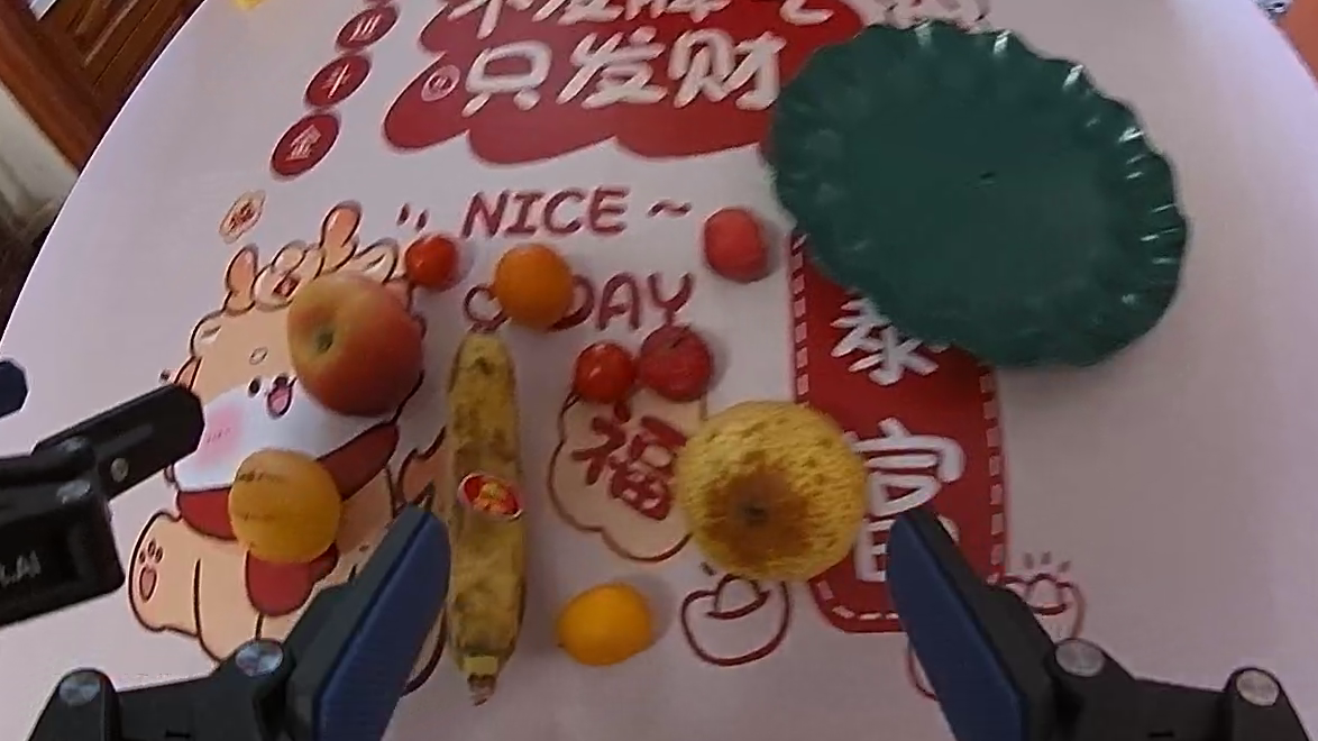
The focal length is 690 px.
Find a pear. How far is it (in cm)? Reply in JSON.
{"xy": [769, 490], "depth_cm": 22.5}
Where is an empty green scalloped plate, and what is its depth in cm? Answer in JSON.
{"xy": [980, 195], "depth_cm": 33.3}
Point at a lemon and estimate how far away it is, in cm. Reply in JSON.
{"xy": [606, 624], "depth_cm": 23.4}
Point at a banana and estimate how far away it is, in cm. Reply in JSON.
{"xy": [486, 493], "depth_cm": 25.5}
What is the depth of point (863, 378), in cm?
29.9
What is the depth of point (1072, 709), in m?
0.066
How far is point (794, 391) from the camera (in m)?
0.299
